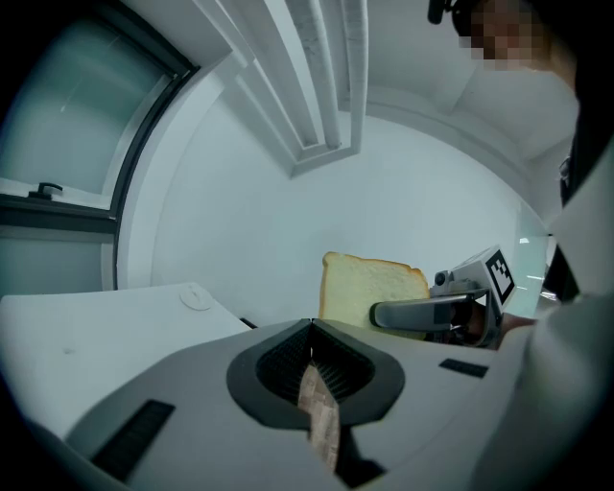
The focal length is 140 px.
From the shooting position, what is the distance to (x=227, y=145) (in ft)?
1.928

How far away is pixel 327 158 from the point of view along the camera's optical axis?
1.157m

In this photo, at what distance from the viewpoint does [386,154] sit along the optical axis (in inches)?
40.69

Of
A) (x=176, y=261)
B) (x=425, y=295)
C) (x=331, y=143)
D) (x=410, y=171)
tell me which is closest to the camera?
(x=425, y=295)

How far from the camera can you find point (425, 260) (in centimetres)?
92.6

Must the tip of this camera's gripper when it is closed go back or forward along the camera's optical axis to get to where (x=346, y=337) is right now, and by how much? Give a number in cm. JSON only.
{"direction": "back", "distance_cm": 3.4}

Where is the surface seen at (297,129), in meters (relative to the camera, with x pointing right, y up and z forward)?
(-0.087, 0.983, 1.033)

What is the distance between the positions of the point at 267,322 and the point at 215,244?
2.841 feet

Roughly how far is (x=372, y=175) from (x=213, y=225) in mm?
1193

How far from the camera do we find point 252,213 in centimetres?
98.5

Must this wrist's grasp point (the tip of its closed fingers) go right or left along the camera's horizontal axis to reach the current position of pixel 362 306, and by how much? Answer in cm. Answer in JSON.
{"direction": "right", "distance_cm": 4.3}

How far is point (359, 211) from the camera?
3.512 ft

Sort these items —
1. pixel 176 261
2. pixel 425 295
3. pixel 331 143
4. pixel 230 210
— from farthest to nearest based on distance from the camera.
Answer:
pixel 331 143
pixel 230 210
pixel 176 261
pixel 425 295

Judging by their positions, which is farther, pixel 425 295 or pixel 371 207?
pixel 371 207

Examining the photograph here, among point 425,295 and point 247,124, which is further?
point 247,124

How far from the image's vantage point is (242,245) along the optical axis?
0.997m

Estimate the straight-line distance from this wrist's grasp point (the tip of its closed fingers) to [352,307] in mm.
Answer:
37

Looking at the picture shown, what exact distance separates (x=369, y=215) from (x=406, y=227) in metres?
0.299

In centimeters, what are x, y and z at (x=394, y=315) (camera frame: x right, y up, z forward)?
(7.7, -6.2, 11.0)

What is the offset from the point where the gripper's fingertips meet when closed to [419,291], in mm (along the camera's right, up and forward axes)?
(116, 3, 24)

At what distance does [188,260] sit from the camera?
2.048 ft

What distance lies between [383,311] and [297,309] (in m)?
1.152

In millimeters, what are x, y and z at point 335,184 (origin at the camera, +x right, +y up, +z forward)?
(223, 504, 1127)

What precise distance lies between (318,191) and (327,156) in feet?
1.137

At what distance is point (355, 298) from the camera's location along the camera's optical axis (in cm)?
12.9

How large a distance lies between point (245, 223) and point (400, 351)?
1.039m

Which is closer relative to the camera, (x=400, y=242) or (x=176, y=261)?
(x=176, y=261)
